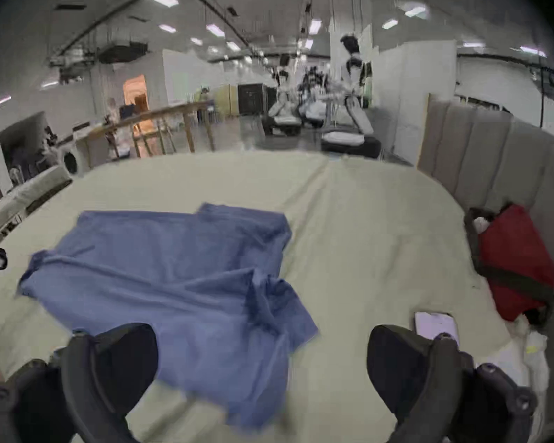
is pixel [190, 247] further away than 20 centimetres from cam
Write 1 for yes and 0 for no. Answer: 1
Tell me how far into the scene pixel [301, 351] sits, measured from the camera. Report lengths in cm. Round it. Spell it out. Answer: Nineteen centimetres
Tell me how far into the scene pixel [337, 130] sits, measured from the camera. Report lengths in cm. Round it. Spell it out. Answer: Two hundred nineteen centimetres
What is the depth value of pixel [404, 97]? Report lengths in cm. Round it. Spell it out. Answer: Two hundred seven centimetres
